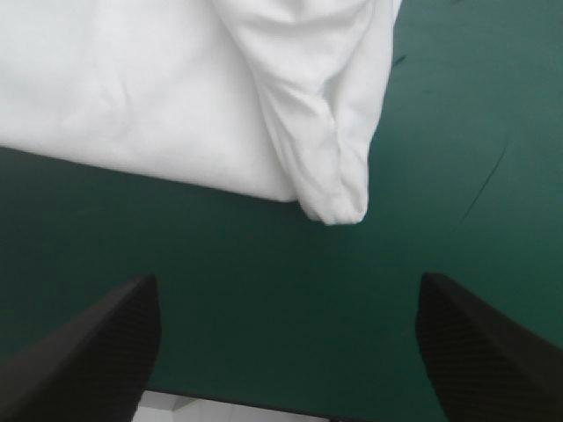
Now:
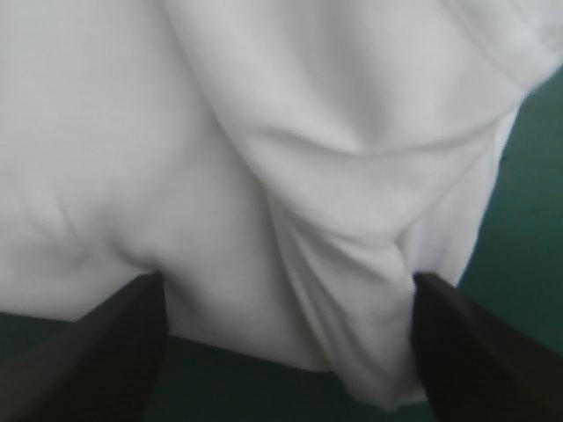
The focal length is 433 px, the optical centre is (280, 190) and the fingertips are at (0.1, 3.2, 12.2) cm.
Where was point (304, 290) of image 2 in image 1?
[275, 131]
